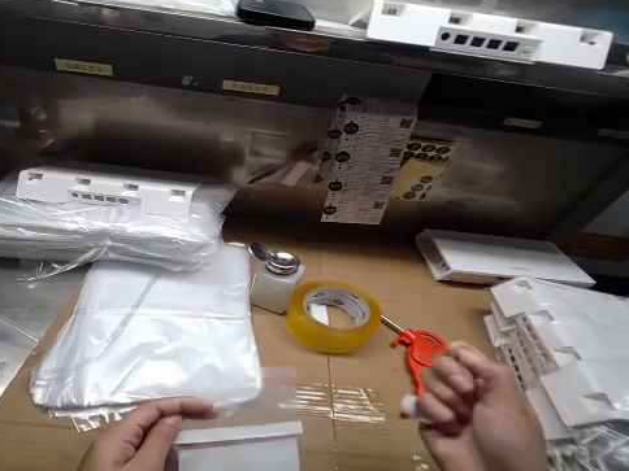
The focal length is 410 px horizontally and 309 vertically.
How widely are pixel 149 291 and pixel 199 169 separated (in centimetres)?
29.0

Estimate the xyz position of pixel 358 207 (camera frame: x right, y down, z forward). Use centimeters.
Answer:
(6.3, -5.6, 62.7)

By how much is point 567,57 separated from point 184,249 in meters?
0.475

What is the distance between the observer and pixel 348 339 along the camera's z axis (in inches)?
19.99

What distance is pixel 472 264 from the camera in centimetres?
66.6

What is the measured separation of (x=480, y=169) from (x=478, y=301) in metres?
0.270

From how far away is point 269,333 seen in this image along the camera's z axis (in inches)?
19.62

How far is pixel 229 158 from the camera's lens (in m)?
0.699

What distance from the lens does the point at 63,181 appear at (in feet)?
1.618

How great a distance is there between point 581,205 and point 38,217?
2.797ft

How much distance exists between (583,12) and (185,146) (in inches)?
23.12

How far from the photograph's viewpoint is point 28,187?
48.5cm

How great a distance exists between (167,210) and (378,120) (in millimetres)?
317

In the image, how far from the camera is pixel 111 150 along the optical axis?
65.1 centimetres

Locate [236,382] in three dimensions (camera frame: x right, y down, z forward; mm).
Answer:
(-83, 206, 421)

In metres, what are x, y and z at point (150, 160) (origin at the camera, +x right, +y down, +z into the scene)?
(-0.276, -0.168, 0.653)

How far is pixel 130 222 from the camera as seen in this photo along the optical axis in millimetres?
492

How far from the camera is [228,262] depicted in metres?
0.595
